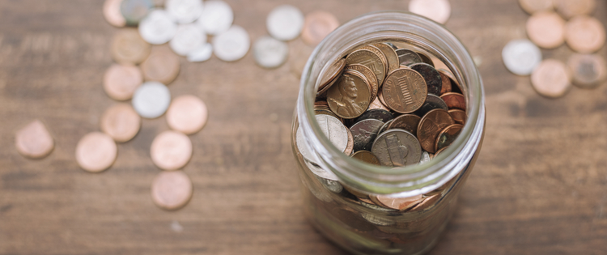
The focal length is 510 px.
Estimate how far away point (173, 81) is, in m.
0.271
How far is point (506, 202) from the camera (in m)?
0.254
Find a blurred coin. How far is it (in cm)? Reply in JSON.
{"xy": [95, 152], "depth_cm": 26.7}
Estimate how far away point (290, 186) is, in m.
0.259
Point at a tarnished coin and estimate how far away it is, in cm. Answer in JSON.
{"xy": [396, 148], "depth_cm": 18.7}
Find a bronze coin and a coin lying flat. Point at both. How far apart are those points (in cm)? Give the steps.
Bronze coin: pixel (405, 91), depth ≈ 19.1 cm
Coin lying flat: pixel (171, 189), depth ≈ 25.9 cm
Offset in the image plane ≈ 11.3 cm
Depth offset = 25.9 - 19.1 = 6.8 cm
Straight-line distance = sqrt(offset in the image plane^2 + depth offset^2) = sqrt(11.3^2 + 6.8^2) = 13.2 cm
